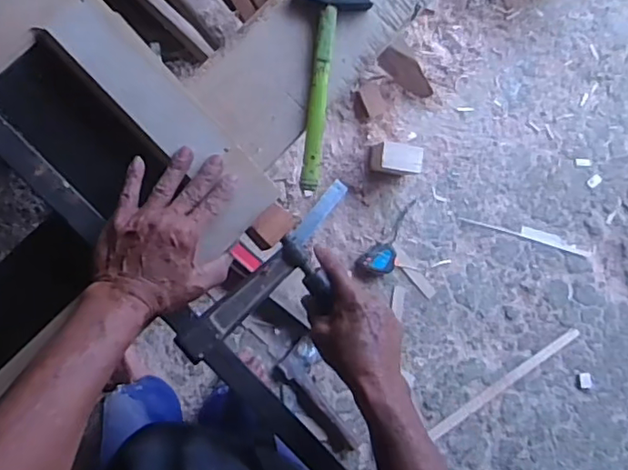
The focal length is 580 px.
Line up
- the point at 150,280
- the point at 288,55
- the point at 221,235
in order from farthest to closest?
the point at 288,55 > the point at 221,235 > the point at 150,280

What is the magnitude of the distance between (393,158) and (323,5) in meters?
0.652

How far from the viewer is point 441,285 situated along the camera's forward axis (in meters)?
1.443

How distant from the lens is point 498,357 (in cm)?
145.8

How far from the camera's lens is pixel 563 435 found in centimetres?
148.0

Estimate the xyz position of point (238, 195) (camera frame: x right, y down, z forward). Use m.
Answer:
(-0.075, -0.040, 0.576)

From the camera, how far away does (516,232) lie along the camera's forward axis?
1.479 metres

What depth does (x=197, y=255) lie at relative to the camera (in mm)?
552

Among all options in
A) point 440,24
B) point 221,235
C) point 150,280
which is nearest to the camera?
point 150,280

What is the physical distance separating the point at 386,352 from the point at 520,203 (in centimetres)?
101.5

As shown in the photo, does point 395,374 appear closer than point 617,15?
Yes

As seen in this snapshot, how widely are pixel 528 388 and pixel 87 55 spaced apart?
130.5 centimetres

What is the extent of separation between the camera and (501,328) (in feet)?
4.806

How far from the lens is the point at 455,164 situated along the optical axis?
145.2 centimetres

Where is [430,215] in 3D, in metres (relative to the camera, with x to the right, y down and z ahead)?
(0.284, -0.049, 1.441)

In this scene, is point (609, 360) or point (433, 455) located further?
point (609, 360)

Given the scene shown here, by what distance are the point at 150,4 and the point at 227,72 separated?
1.477 ft

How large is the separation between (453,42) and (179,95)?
1.046 metres

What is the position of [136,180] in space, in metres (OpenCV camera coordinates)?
(-0.173, -0.053, 0.553)

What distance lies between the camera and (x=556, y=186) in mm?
1498

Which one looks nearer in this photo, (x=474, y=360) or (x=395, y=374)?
(x=395, y=374)

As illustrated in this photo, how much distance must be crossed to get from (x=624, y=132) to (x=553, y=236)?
1.083 feet

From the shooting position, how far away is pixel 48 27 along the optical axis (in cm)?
54.2
